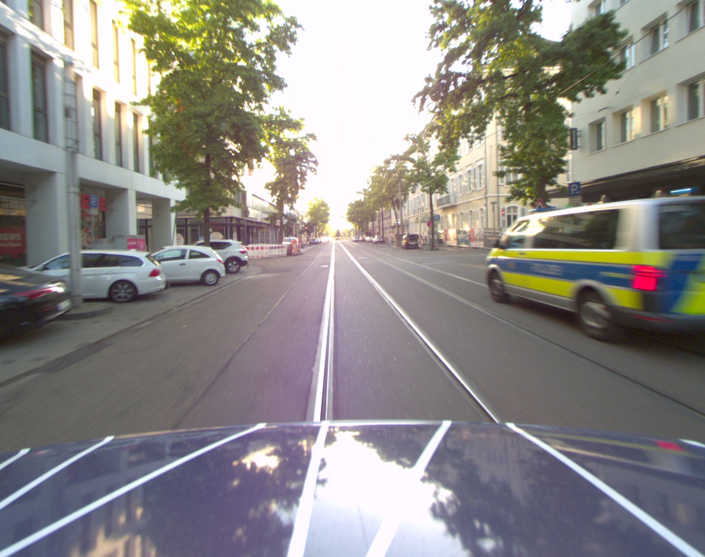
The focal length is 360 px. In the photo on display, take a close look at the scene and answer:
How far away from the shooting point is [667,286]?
167 inches

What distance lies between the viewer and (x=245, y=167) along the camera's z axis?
1425 cm

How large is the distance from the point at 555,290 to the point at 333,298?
5461 mm

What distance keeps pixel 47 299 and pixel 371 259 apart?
20.5 meters

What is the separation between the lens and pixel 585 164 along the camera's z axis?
20.0 m

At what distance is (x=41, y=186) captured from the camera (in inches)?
410

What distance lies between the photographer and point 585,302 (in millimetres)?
5415

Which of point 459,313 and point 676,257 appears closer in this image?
point 676,257

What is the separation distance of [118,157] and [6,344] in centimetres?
1176

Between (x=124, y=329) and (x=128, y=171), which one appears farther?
(x=128, y=171)

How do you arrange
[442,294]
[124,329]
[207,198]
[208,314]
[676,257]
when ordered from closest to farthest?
1. [676,257]
2. [124,329]
3. [208,314]
4. [442,294]
5. [207,198]

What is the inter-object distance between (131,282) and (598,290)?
33.5 ft

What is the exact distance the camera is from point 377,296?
33.2 ft

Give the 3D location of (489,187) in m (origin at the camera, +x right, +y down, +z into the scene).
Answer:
(12.03, -8.19, 32.33)

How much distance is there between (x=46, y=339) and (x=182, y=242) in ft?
91.1

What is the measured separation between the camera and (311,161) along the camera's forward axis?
3199 centimetres

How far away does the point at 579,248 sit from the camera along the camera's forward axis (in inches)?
218

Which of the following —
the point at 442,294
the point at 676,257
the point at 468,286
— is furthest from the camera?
the point at 468,286

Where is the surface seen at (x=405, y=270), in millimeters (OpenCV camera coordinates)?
(2373, -408, 17133)

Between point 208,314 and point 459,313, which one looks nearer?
point 459,313

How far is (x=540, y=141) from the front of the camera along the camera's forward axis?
46.9 ft

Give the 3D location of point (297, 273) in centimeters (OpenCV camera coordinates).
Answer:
(-270, -26, 1695)

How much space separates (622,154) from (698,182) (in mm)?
3927
